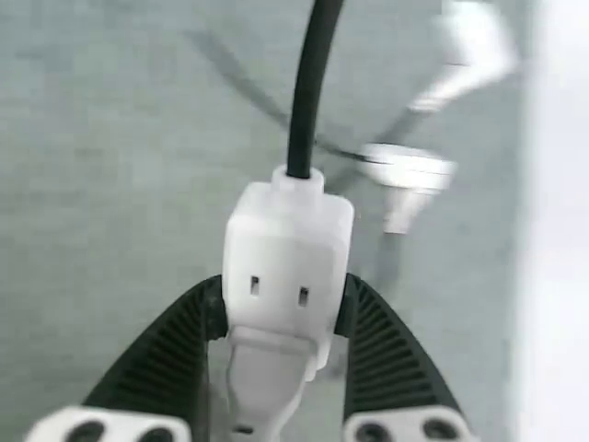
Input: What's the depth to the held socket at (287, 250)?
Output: 108 mm.
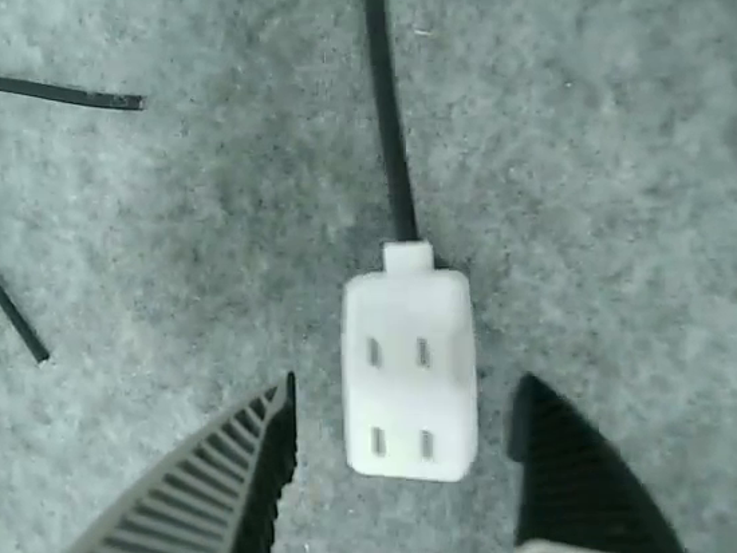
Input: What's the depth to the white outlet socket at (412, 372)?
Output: 142 mm.
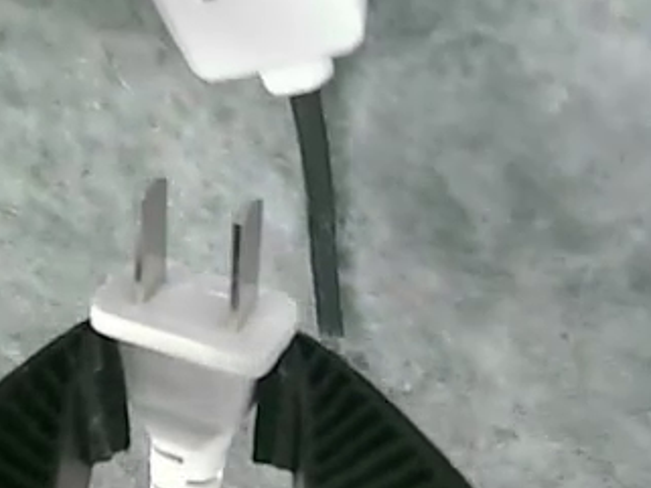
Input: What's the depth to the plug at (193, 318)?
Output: 114 mm.
